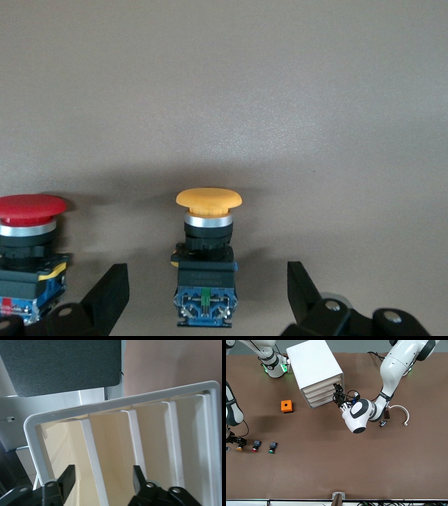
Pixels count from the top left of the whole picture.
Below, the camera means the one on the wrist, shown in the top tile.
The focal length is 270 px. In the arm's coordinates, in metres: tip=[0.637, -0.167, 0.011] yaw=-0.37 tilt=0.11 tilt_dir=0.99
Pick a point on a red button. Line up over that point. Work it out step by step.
Red button: pixel (27, 235)
Where the gripper would land: (207, 267)
Offset right in the image ~ -0.103 m
Offset up in the image ~ 0.023 m
Image right, in the arm's axes = (cos(yaw), sin(yaw)) = (cos(-0.37), sin(-0.37)) = (0.932, -0.362)
Image up, in the arm's axes = (-sin(yaw), cos(yaw)) = (0.362, 0.932)
Move = offset right * image right + offset up * image up = -0.103 * (0.932, -0.362) + 0.023 * (0.362, 0.932) = (-0.088, 0.059) m
New position = tip + move = (0.637, -0.167) + (-0.088, 0.059) = (0.549, -0.108) m
Length of the move = sqrt((-0.088)**2 + 0.059**2) = 0.106 m
Lined up before the move (within 0.02 m)? 0.106 >= 0.02, so no
